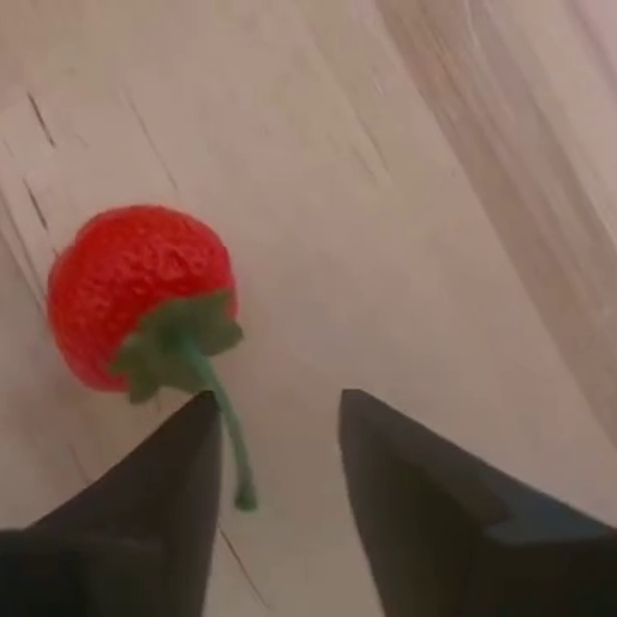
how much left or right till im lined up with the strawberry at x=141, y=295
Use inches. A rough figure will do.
Left: 1 inch.
